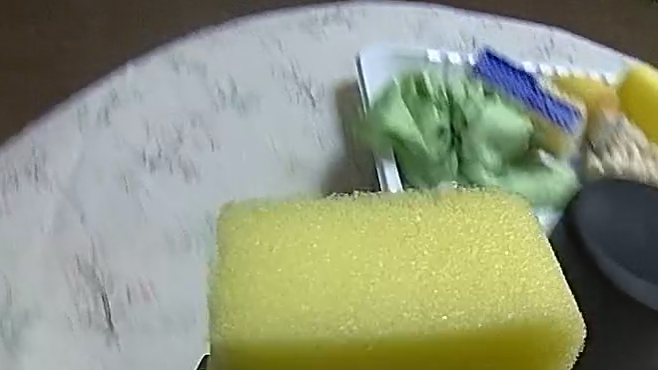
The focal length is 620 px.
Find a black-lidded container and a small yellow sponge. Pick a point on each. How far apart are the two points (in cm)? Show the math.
Black-lidded container: at (643, 259), depth ≈ 17.7 cm
Small yellow sponge: at (387, 341), depth ≈ 8.0 cm
Gap in the image plane ≈ 8.2 cm
Depth gap = 17.7 − 8.0 = 9.7 cm
Straight-line distance = √(gap in the image plane² + depth gap²) = √(8.2² + 9.7²) = 12.7 cm
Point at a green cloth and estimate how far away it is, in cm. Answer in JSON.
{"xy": [449, 128], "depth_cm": 33.0}
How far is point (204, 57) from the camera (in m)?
0.408
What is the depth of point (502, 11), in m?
1.612
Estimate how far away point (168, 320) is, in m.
0.260
